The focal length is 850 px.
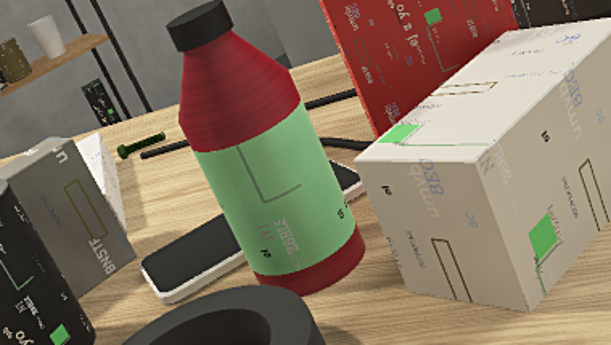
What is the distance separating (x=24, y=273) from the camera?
42.4 cm

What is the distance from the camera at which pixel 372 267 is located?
1.407ft

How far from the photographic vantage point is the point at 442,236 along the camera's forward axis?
0.358m

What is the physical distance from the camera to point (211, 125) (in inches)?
15.51

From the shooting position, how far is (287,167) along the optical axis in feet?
1.327

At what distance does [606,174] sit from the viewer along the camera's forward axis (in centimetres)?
38.3

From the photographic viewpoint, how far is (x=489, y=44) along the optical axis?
1.452 ft

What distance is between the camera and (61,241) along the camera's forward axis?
1.725ft
